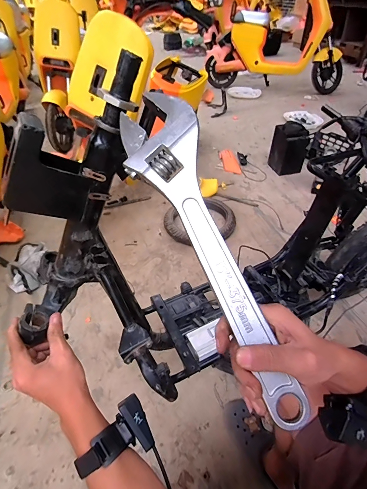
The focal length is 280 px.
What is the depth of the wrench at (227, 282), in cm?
27.8
